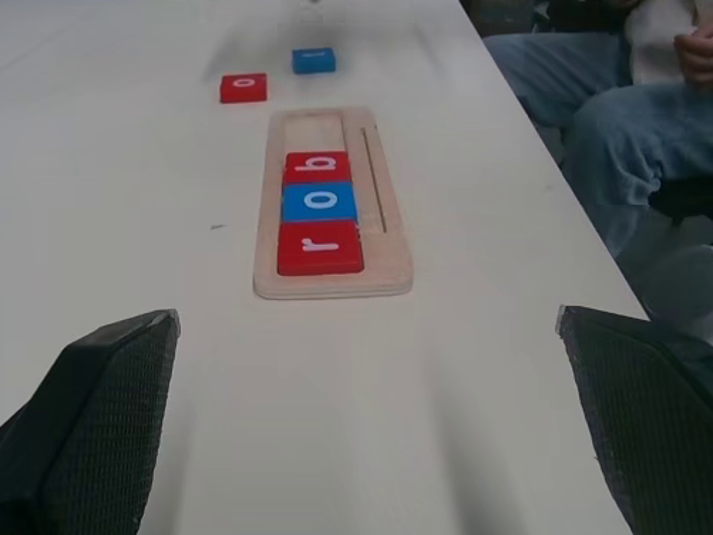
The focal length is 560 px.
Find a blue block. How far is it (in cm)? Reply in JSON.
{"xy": [305, 201], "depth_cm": 25.4}
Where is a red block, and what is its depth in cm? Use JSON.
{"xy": [315, 248], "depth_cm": 22.6}
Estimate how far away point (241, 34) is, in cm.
49.3
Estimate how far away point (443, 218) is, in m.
0.25
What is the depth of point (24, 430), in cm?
6.4
